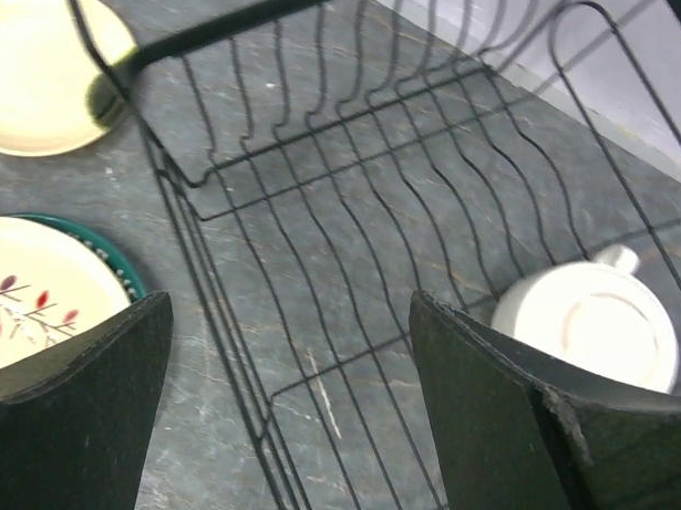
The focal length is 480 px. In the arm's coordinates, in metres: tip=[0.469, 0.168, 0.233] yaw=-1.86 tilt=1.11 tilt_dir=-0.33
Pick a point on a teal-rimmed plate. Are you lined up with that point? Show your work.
Teal-rimmed plate: at (78, 230)
Spot straight below the gripper: (270, 332)
Gap right in the picture ≈ -0.141 m
Gap up in the picture ≈ 0.072 m
Picture right, in the arm's axes = (cos(yaw), sin(yaw)) = (cos(-1.86), sin(-1.86)) = (-0.285, -0.958)
Picture up, in the arm's axes = (-sin(yaw), cos(yaw)) = (0.958, -0.285)
Move = gap right × picture right + gap up × picture up = -0.141 × (-0.285, -0.958) + 0.072 × (0.958, -0.285) = (0.109, 0.115) m
Target = tip + move = (0.469, 0.168) + (0.109, 0.115) = (0.578, 0.283) m
Length of the move = √(0.109² + 0.115²) = 0.158 m
Lined up (within 0.02 m)? 0.158 ≥ 0.02, so no
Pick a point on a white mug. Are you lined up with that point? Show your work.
White mug: at (579, 311)
Spot straight below the gripper: (270, 332)
Gap right in the picture ≈ 0.200 m
Gap up in the picture ≈ 0.011 m
Picture right, in the arm's axes = (cos(yaw), sin(yaw)) = (cos(-1.86), sin(-1.86)) = (-0.285, -0.958)
Picture up, in the arm's axes = (-sin(yaw), cos(yaw)) = (0.958, -0.285)
Move = gap right × picture right + gap up × picture up = 0.200 × (-0.285, -0.958) + 0.011 × (0.958, -0.285) = (-0.046, -0.195) m
Target = tip + move = (0.469, 0.168) + (-0.046, -0.195) = (0.423, -0.027) m
Length of the move = √((-0.046)² + (-0.195)²) = 0.200 m
Lined up (within 0.02 m)? 0.200 ≥ 0.02, so no
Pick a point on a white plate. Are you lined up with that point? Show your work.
White plate: at (9, 70)
Spot straight below the gripper: (270, 332)
Gap right in the picture ≈ -0.210 m
Gap up in the picture ≈ 0.205 m
Picture right, in the arm's axes = (cos(yaw), sin(yaw)) = (cos(-1.86), sin(-1.86)) = (-0.285, -0.958)
Picture up, in the arm's axes = (-sin(yaw), cos(yaw)) = (0.958, -0.285)
Move = gap right × picture right + gap up × picture up = -0.210 × (-0.285, -0.958) + 0.205 × (0.958, -0.285) = (0.256, 0.143) m
Target = tip + move = (0.469, 0.168) + (0.256, 0.143) = (0.725, 0.311) m
Length of the move = √(0.256² + 0.143²) = 0.293 m
Lined up (within 0.02 m)? 0.293 ≥ 0.02, so no
